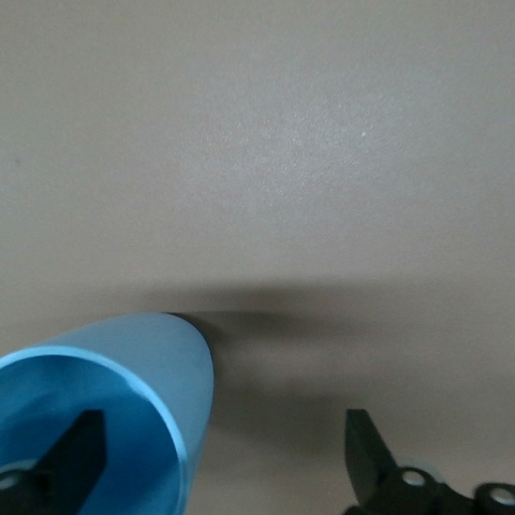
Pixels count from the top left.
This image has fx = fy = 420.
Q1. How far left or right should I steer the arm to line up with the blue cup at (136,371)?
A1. Left 25mm

